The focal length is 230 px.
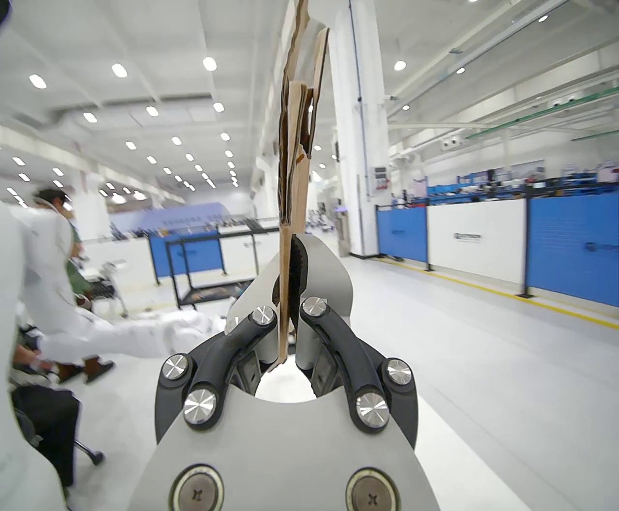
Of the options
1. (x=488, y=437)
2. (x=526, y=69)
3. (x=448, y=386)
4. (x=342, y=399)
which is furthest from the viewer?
(x=526, y=69)

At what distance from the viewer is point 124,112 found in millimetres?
4113

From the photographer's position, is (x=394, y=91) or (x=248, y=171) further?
(x=248, y=171)

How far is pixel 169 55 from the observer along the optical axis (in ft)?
10.969

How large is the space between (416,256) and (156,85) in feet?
17.152

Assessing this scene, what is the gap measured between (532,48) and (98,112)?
7.344m

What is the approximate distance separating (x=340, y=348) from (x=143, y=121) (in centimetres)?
590.6

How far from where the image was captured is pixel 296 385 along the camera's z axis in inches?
24.17

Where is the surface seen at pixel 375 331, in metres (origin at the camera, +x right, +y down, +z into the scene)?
(0.683, 0.795, 2.100)

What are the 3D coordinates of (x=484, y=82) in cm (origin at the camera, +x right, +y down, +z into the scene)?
(338.3, -297.9, 392.4)

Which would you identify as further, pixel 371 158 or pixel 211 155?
pixel 211 155

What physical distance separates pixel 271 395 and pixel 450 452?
0.407 meters

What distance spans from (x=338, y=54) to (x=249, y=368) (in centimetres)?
393.9

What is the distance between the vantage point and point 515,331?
177.1cm

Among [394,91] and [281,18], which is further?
[394,91]

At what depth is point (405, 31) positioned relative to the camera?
11.157 feet

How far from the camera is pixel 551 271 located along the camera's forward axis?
2.163 meters

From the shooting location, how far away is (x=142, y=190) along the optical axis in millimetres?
5440

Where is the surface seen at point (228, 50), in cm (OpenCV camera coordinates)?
(-114.5, -308.5, 353.8)

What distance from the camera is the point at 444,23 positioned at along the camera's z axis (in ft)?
10.662

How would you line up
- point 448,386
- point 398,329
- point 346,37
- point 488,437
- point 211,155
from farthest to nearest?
point 211,155 → point 346,37 → point 398,329 → point 448,386 → point 488,437

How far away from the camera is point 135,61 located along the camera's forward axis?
3267mm

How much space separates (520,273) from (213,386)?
3.482 m
